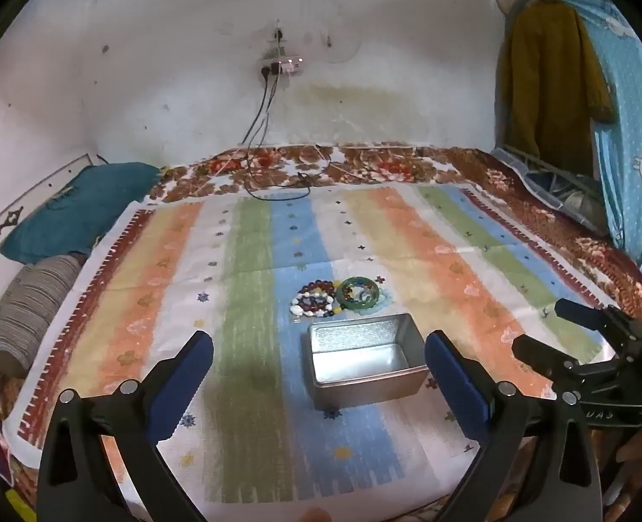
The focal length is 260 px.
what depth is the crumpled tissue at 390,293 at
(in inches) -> Crumpled tissue not visible.
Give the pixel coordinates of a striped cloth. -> 463,257
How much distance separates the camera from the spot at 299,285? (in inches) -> ~19.0in.
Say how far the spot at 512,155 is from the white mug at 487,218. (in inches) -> White mug not found.
